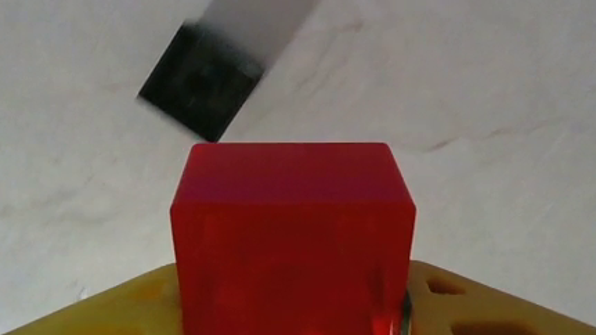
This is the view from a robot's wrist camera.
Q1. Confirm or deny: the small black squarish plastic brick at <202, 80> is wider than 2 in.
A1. no

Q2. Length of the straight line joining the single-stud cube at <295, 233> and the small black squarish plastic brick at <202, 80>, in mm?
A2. Around 117 mm, point to point.

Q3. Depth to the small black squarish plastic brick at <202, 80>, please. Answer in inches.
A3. I'd estimate 7.2 in.

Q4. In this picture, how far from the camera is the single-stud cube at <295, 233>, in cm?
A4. About 7.3 cm from the camera.

